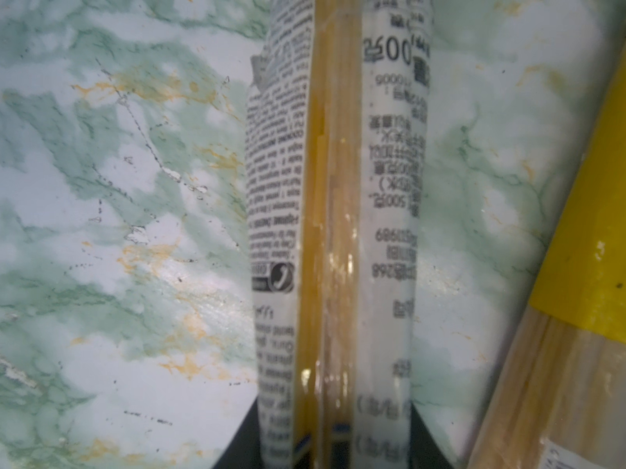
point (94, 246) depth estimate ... 15 cm.
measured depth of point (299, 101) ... 8 cm.
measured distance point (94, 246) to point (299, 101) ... 14 cm.
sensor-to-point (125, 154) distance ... 14 cm.
